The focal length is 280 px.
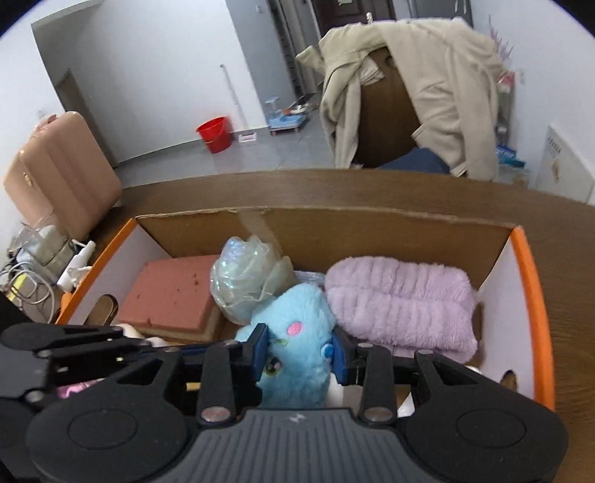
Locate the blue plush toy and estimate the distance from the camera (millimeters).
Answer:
(298, 349), 135 millimeters

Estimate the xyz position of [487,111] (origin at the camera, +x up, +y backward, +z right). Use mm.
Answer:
(402, -499, 481)

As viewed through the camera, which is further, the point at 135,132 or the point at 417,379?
the point at 135,132

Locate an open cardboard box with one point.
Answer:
(528, 282)

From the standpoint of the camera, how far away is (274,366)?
0.442 feet

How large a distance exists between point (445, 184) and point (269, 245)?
0.22 metres

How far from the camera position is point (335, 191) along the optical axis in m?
0.30

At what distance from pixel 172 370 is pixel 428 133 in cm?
77.4

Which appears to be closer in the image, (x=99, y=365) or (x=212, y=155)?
(x=99, y=365)

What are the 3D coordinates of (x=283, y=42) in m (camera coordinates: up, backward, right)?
(2.619, -2.395, -0.179)

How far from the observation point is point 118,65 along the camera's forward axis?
6.669 ft

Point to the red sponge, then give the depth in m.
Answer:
[171,297], 0.207 m

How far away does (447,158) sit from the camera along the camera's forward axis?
62.2 cm

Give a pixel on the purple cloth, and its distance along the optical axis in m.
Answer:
(402, 308), 0.151 m

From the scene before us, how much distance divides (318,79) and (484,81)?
3.68 meters

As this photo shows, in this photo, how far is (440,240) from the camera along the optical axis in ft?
0.52

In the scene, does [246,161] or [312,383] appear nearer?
[312,383]

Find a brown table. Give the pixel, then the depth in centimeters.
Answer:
(409,190), 27.6 centimeters

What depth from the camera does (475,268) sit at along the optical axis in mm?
159

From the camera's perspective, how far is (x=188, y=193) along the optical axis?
0.40 m

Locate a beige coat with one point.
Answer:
[439, 86]

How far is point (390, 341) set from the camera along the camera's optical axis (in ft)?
0.49

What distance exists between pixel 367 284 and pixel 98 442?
0.505 feet
